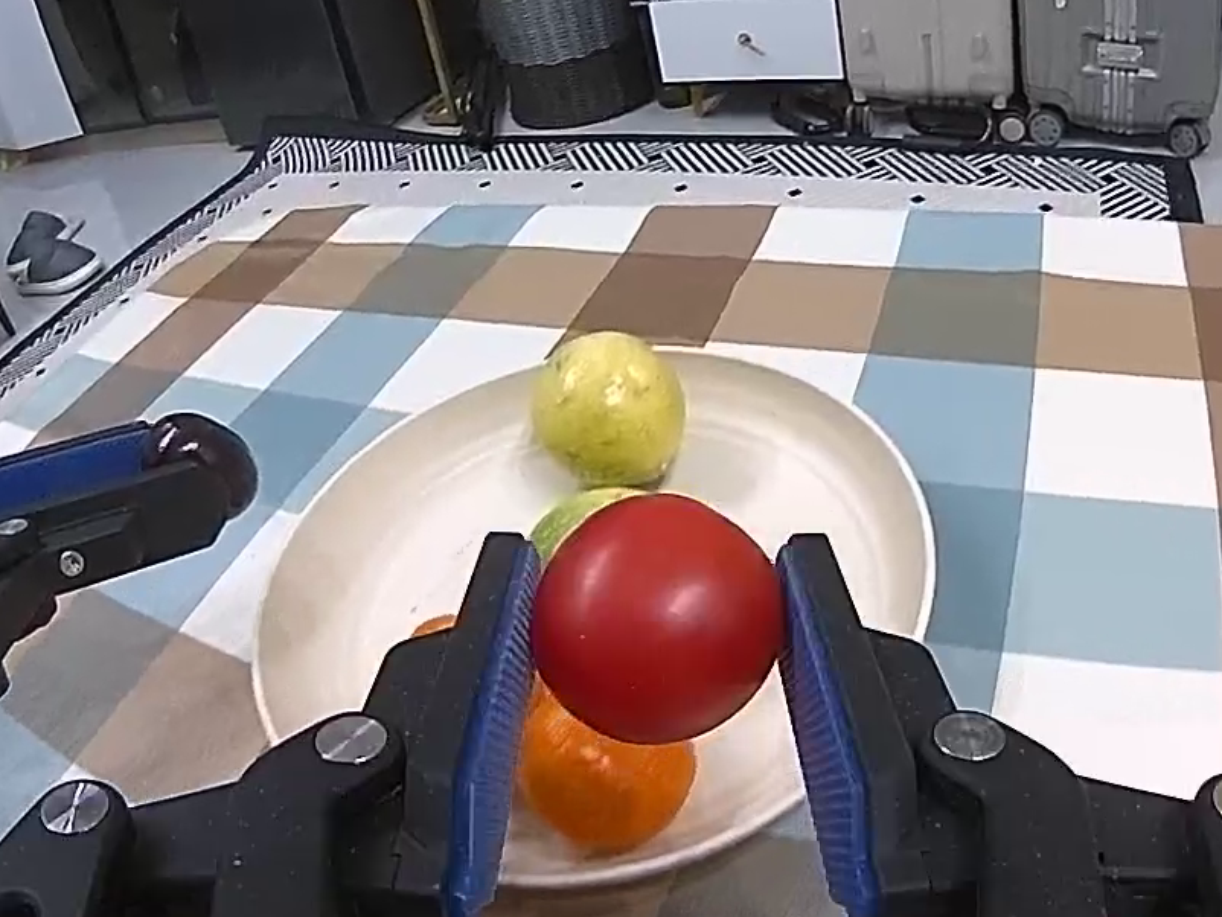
<question>Using a camera frame where z increases straight out from the lens, is the z value of the red tomato at <655, 603> larger than that of the green fruit at <605, 398>?</question>
<answer>no</answer>
<question>Working up from the photo's lower edge, would the red tomato at <655, 603> be met later than the green fruit at <605, 398>?</question>
<answer>no</answer>
